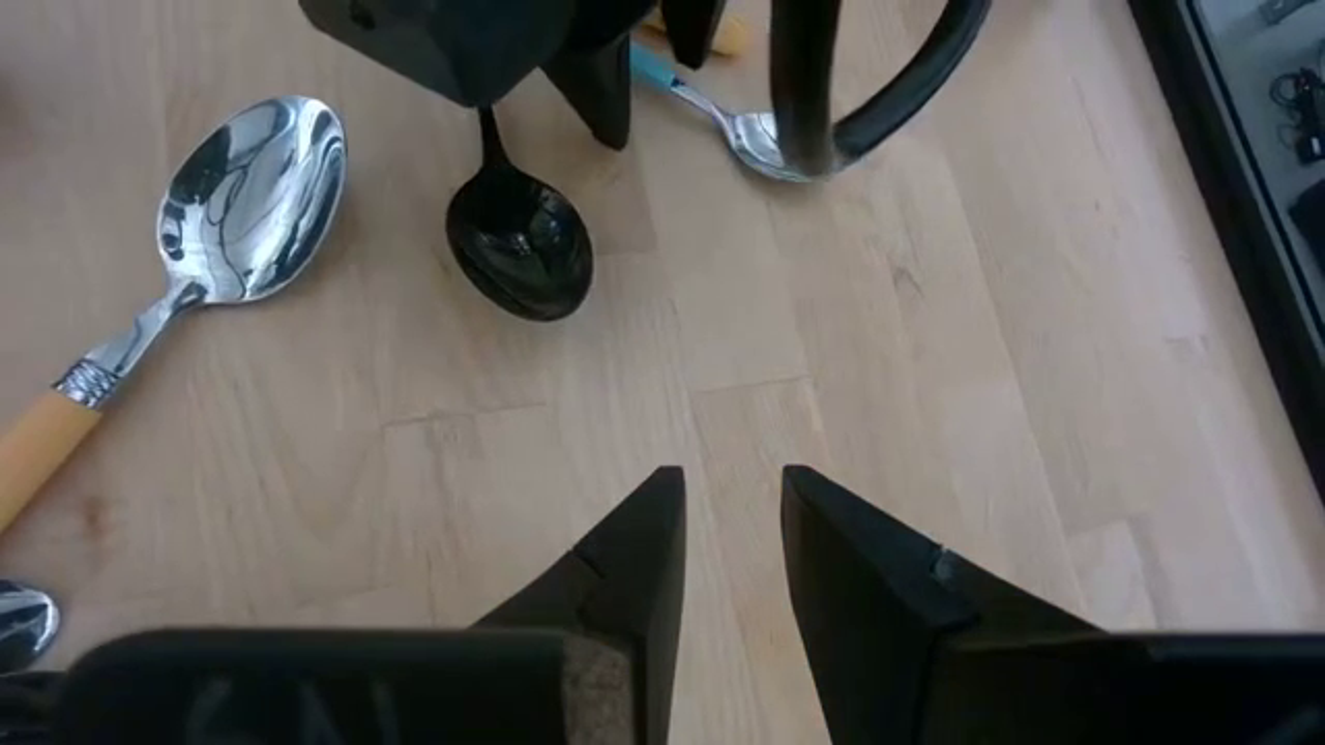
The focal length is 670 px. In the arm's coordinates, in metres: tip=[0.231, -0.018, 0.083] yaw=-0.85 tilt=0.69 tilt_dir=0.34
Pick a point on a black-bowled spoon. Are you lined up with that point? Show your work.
Black-bowled spoon: pixel (518, 234)
Where the gripper would land, going straight down: (605, 523)
Offset right in the picture ≈ -0.033 m
Offset up in the picture ≈ 0.077 m
Picture right, in the arm's axes = (cos(yaw), sin(yaw)) = (cos(-0.85), sin(-0.85)) = (0.660, -0.751)
Picture up, in the arm's axes = (-sin(yaw), cos(yaw)) = (0.751, 0.660)
Move = offset right · picture right + offset up · picture up = -0.033 · (0.660, -0.751) + 0.077 · (0.751, 0.660) = (0.036, 0.076) m
Goal = tip + move = (0.231, -0.018) + (0.036, 0.076) = (0.267, 0.058) m
Length of the move = √(0.036² + 0.076²) = 0.084 m
Lined up (within 0.02 m)? 0.084 ≥ 0.02, so no
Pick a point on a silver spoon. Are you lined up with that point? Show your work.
Silver spoon: pixel (30, 613)
Where the gripper would land, going straight down: (605, 523)
Offset right in the picture ≈ -0.134 m
Offset up in the picture ≈ -0.024 m
Picture right, in the arm's axes = (cos(yaw), sin(yaw)) = (cos(-0.85), sin(-0.85)) = (0.660, -0.751)
Picture up, in the arm's axes = (-sin(yaw), cos(yaw)) = (0.751, 0.660)
Move = offset right · picture right + offset up · picture up = -0.134 · (0.660, -0.751) + (-0.024) · (0.751, 0.660) = (-0.106, 0.085) m
Goal = tip + move = (0.231, -0.018) + (-0.106, 0.085) = (0.125, 0.067) m
Length of the move = √((-0.106)² + 0.085²) = 0.136 m
Lined up (within 0.02 m)? 0.136 ≥ 0.02, so no
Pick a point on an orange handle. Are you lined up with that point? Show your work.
Orange handle: pixel (38, 443)
Where the gripper would land, going straight down: (605, 523)
Offset right in the picture ≈ -0.138 m
Offset up in the picture ≈ 0.014 m
Picture right, in the arm's axes = (cos(yaw), sin(yaw)) = (cos(-0.85), sin(-0.85)) = (0.660, -0.751)
Picture up, in the arm's axes = (-sin(yaw), cos(yaw)) = (0.751, 0.660)
Move = offset right · picture right + offset up · picture up = -0.138 · (0.660, -0.751) + 0.014 · (0.751, 0.660) = (-0.081, 0.113) m
Goal = tip + move = (0.231, -0.018) + (-0.081, 0.113) = (0.150, 0.095) m
Length of the move = √((-0.081)² + 0.113²) = 0.139 m
Lined up (within 0.02 m)? 0.139 ≥ 0.02, so no
